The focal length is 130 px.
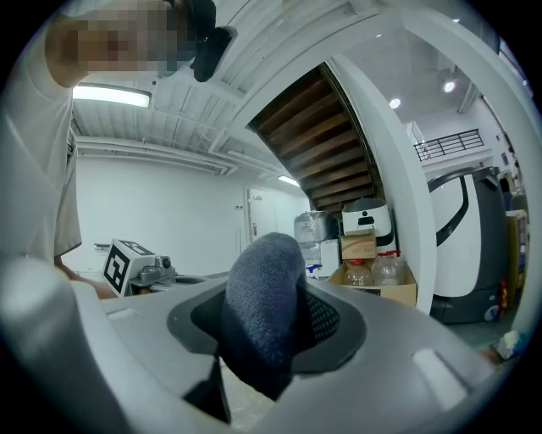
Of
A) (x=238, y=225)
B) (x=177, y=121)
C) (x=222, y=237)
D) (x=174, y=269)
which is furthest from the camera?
(x=238, y=225)

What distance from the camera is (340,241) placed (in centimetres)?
117.6

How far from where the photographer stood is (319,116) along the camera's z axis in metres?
1.384

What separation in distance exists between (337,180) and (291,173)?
0.818m

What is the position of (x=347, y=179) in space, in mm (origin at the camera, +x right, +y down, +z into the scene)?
(1399, -620, 2066)

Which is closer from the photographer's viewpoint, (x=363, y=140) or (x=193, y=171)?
(x=363, y=140)

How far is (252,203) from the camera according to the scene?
3225 millimetres

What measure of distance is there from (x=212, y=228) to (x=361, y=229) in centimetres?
250.0

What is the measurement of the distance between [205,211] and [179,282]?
100.77 inches

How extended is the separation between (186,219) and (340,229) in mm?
2825

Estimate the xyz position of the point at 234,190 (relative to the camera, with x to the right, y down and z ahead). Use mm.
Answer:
(-862, -556, 2967)

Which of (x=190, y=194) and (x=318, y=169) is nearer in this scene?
(x=318, y=169)

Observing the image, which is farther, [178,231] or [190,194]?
[190,194]

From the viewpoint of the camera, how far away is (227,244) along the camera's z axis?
2607mm

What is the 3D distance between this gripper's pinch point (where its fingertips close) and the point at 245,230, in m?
2.942

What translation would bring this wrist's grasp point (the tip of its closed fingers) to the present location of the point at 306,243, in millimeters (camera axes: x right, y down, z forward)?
(529, 375, 1644)

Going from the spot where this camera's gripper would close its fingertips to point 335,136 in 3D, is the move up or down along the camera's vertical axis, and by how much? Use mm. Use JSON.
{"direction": "up", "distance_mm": 1163}

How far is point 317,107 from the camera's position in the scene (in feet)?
4.184

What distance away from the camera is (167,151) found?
5.426 feet

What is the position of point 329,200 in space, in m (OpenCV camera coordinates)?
(1.242, -0.273, 2.514)

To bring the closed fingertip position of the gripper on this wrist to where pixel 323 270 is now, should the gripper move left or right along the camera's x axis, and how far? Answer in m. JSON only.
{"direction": "right", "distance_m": 0.540}

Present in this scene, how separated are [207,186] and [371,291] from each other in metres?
2.915

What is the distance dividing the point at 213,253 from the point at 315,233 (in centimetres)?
195.2

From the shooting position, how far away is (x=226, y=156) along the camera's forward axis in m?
2.174

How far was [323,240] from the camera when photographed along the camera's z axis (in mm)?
1607

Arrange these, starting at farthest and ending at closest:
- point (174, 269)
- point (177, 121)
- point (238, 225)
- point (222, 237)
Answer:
1. point (238, 225)
2. point (222, 237)
3. point (177, 121)
4. point (174, 269)

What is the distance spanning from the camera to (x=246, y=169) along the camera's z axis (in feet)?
10.751
